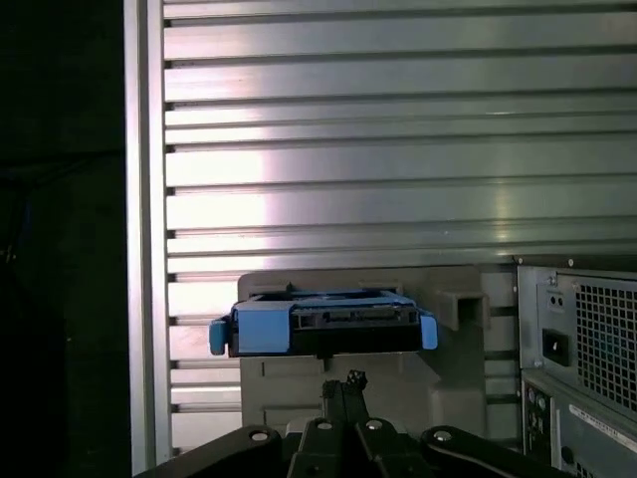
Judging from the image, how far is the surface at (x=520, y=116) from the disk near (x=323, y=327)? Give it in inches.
~11.4 inches
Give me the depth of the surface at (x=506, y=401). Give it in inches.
~13.9 inches
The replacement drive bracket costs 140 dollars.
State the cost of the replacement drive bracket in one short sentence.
The replacement drive bracket costs 140 dollars.
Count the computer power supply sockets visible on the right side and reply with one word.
One
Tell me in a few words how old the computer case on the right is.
Can't tell from the photo.
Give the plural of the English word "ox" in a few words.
The plural is "oxen".
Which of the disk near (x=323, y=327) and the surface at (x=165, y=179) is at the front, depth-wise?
the disk near (x=323, y=327)
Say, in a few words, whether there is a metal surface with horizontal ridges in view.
Yes, there is.
